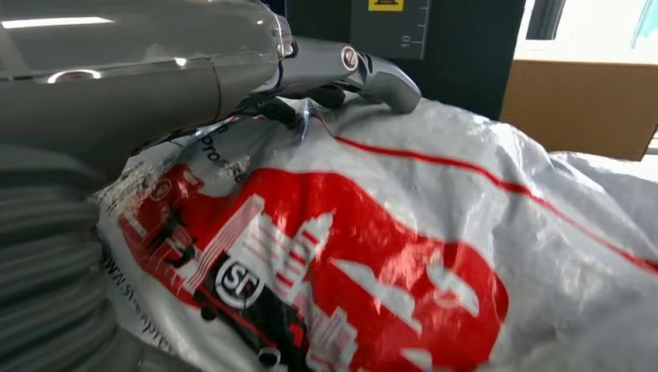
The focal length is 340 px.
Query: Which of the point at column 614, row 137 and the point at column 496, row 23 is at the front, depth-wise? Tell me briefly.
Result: It looks like the point at column 496, row 23 is nearer.
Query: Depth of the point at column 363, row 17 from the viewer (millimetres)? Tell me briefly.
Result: The point at column 363, row 17 sits about 217 mm away.
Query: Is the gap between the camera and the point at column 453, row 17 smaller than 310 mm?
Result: Yes.
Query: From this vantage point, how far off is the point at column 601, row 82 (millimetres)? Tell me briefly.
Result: It's roughly 238 mm from the lens.
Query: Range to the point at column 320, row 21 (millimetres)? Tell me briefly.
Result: Depth: 225 mm.
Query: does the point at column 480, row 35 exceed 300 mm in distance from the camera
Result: No.
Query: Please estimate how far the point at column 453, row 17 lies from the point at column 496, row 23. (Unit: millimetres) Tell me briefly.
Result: Somewhere around 25 mm.
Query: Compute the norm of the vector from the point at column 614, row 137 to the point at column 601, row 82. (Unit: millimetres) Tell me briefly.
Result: Best guess: 45 mm.
